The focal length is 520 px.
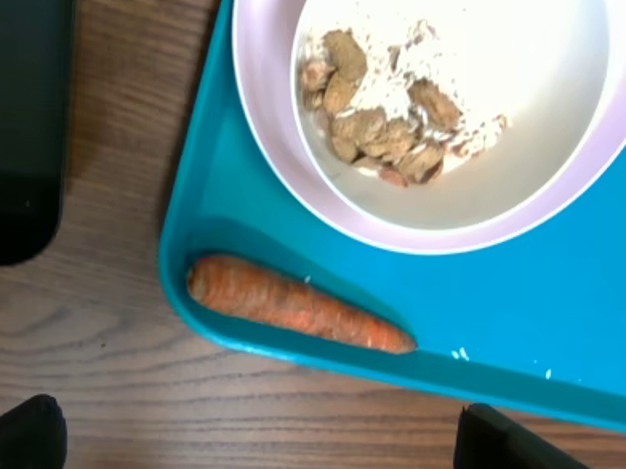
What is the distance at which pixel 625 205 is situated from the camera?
285mm

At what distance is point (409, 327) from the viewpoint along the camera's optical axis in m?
0.283

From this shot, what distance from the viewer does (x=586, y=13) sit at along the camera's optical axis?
0.698 feet

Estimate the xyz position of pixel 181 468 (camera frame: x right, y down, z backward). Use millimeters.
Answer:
(-74, 132, -286)

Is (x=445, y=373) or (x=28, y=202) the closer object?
(x=28, y=202)

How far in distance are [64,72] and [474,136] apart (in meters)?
0.180

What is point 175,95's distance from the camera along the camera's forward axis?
0.737ft

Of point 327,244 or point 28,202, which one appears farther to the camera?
point 327,244

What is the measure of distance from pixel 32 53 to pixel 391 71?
0.147m

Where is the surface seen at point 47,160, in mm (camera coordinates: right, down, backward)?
(-117, -33, -219)

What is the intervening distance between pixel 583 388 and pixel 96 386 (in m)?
0.277

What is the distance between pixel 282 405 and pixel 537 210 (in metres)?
0.164

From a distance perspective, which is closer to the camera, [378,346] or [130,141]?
[130,141]

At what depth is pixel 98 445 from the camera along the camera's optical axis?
27.1 cm

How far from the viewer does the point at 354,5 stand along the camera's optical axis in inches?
8.09

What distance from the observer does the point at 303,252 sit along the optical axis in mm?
258

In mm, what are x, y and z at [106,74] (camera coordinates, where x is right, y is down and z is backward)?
(-89, -69, -216)

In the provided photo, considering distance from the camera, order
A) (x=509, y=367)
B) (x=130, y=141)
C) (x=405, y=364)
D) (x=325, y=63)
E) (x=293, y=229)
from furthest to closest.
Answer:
(x=509, y=367), (x=405, y=364), (x=293, y=229), (x=130, y=141), (x=325, y=63)

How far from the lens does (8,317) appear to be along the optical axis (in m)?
0.240

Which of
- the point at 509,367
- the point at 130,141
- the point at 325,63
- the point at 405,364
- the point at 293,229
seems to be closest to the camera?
the point at 325,63

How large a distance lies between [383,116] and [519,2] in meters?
0.075

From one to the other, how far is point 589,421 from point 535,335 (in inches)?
2.46

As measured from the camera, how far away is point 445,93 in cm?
21.7
